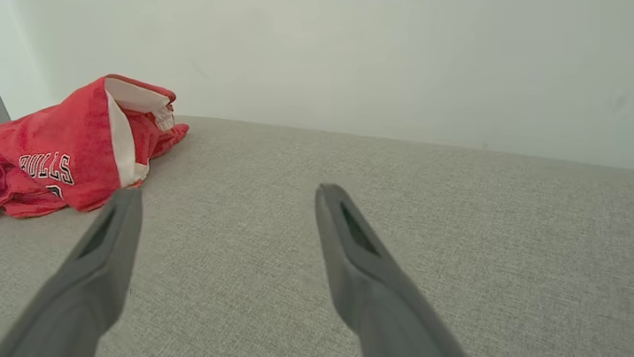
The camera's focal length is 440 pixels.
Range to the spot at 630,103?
47.0 cm
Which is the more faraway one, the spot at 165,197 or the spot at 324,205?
The spot at 165,197
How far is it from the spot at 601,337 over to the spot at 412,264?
8.9 cm
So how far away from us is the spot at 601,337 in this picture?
20.6 cm
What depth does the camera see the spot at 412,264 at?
25.6 cm
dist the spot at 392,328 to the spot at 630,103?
50.3 cm
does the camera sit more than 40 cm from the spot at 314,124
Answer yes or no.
Yes
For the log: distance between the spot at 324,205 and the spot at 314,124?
56.6 cm
